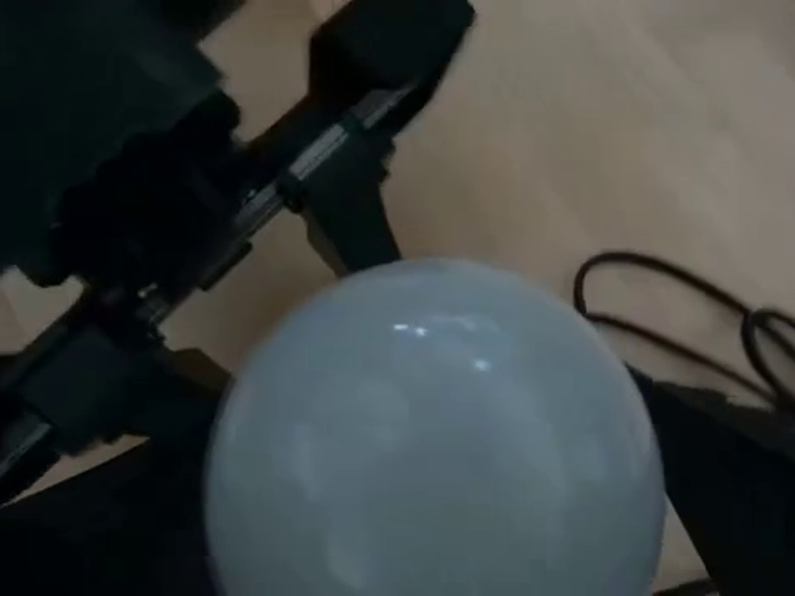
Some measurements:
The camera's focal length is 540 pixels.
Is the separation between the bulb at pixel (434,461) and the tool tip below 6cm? Yep
